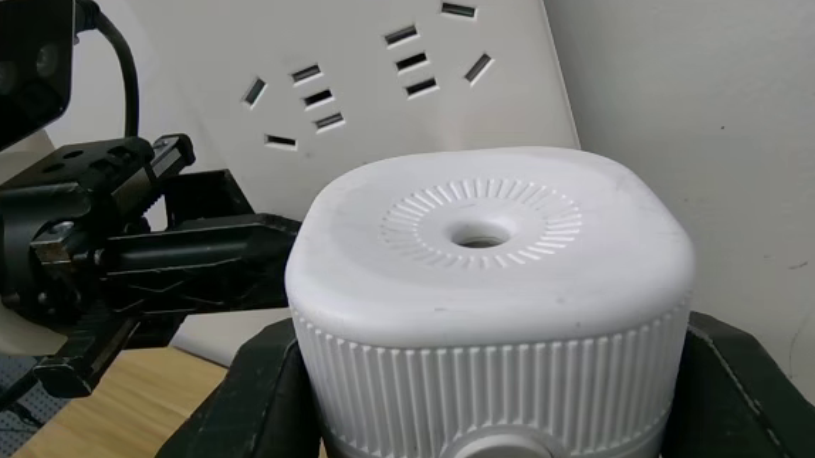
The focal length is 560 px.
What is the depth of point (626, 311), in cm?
6.4
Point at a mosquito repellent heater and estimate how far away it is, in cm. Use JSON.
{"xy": [490, 343], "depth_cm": 6.3}
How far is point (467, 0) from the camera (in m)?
0.117
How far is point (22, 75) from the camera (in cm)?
13.1
